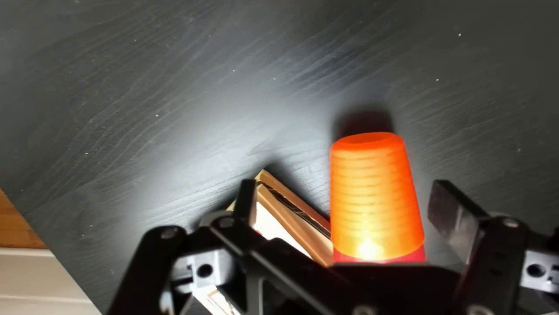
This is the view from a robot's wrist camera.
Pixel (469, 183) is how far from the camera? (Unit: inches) Around 11.5 inches.
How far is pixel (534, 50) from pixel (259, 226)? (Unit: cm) They're about 25.8 centimeters apart.
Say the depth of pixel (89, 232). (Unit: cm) Looks like 36.0 centimeters.
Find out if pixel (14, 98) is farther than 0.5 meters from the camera No.
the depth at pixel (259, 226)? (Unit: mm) Roughly 270 millimeters from the viewpoint.
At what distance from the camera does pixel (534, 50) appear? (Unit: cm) 24.9 centimeters from the camera.
